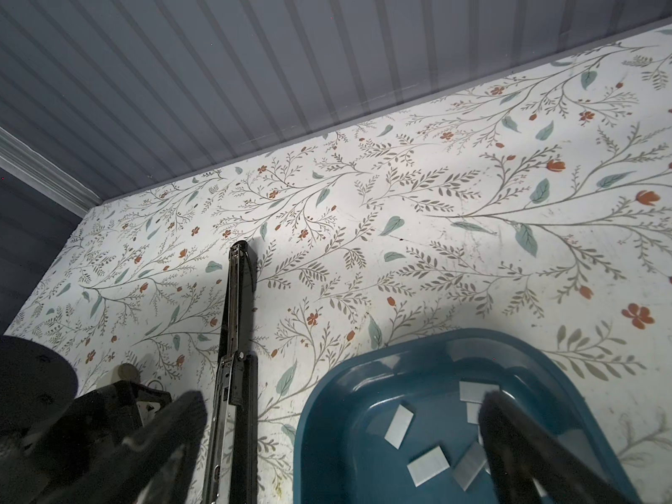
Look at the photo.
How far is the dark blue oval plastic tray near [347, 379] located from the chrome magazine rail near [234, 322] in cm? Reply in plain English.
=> My estimate is 15.7 cm.
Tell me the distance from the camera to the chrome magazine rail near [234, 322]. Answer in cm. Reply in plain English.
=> 30.6 cm, roughly.
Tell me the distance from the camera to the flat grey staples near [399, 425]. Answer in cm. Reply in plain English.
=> 21.6 cm or so.
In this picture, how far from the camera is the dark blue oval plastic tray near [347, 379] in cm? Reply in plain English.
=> It's 20.3 cm away.
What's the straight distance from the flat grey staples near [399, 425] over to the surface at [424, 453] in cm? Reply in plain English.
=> Approximately 2.3 cm.
